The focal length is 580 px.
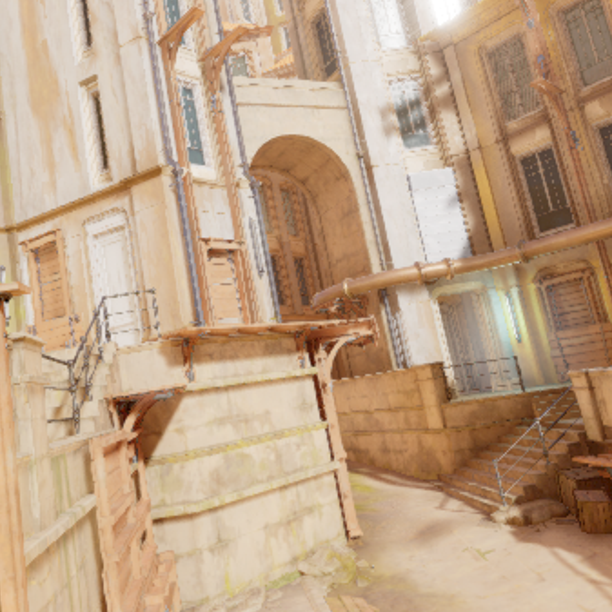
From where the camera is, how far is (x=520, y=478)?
13.6 meters

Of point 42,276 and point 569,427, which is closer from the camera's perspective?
point 569,427

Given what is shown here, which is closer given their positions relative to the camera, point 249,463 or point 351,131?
point 249,463

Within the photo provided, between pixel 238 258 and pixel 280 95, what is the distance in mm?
6933

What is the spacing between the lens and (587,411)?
13737 mm

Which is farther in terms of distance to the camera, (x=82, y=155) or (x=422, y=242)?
(x=422, y=242)

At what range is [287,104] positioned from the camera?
19401mm

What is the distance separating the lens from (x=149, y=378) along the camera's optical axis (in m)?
10.9

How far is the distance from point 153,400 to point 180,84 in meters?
10.3

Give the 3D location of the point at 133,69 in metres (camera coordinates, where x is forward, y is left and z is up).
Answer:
(14.97, 4.68, 6.36)

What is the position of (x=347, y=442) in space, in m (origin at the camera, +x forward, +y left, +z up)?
(20.84, -1.29, -4.73)

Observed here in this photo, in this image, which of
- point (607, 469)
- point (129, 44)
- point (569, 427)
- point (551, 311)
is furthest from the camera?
point (551, 311)

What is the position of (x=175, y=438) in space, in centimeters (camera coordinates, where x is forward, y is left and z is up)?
(1078, 252, -251)

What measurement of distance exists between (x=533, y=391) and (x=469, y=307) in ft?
17.6

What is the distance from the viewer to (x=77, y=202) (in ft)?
49.7

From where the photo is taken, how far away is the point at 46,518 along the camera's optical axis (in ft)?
15.8

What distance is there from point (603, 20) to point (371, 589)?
1727 centimetres

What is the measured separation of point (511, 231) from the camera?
2008 cm

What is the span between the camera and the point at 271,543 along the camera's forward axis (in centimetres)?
1176

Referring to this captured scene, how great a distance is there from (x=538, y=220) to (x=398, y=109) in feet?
19.6

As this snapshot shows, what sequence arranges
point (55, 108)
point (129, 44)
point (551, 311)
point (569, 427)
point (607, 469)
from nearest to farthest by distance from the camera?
point (607, 469) → point (569, 427) → point (129, 44) → point (55, 108) → point (551, 311)

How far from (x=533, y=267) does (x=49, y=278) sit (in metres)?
14.8

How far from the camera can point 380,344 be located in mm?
19866
